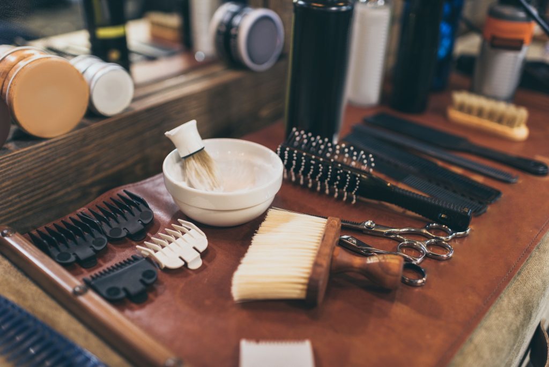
Prompt: How wide does the hand have to open to take the black clipper guard comb @ (x=72, y=241) (inches)?
Response: approximately 1.7 in

Prompt: Tell me the width of the jar lid @ (x=46, y=95) in the real world. (in inches)
Response: approximately 3.1 in

Prompt: What's the distance from my viewpoint to the brush with light bristles @ (x=303, y=259) (inches)?
Response: approximately 23.2 in

Prompt: what's the real distance the black clipper guard comb @ (x=72, y=241) to the barber scissors @ (x=412, y=242)
(in inches)
Response: approximately 12.2 in

Prompt: For a 1.9 in opening, is the brush with light bristles @ (x=303, y=259) narrow enough?
Response: nope

Prompt: How far does the barber scissors @ (x=412, y=242) lie from the point of view of this shot (inches)?
Response: approximately 26.1 in

